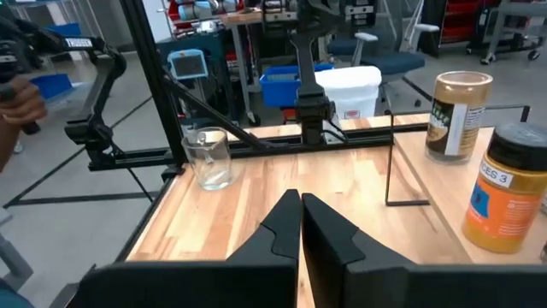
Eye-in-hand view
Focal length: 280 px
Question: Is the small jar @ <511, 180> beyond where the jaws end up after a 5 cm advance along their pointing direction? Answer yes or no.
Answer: yes

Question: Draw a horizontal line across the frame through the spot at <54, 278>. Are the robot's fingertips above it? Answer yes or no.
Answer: yes

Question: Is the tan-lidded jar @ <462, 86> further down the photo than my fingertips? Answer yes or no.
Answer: no

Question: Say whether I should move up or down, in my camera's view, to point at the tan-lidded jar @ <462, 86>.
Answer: up

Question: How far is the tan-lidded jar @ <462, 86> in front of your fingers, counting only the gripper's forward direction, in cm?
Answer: ~23.6 cm

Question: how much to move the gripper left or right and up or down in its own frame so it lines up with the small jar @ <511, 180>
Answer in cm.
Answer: right: 17.4 cm, then down: 3.7 cm

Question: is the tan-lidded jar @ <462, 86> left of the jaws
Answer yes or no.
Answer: no

